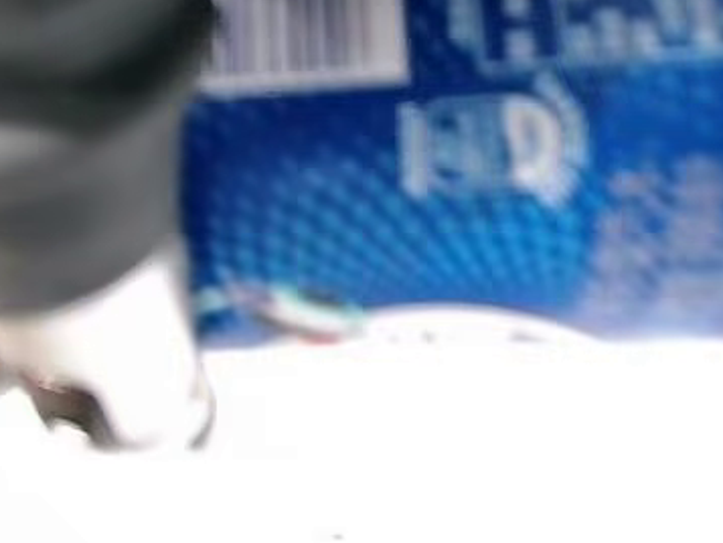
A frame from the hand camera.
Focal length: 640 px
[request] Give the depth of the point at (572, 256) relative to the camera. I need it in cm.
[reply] 9.0 centimetres
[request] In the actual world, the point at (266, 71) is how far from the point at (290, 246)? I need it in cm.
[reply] 2.2 centimetres
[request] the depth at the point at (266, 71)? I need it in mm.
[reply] 77 millimetres
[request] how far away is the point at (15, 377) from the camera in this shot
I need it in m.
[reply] 0.071 metres
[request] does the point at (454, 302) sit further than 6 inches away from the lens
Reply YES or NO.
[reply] NO
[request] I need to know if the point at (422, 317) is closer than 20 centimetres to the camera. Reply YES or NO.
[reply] YES
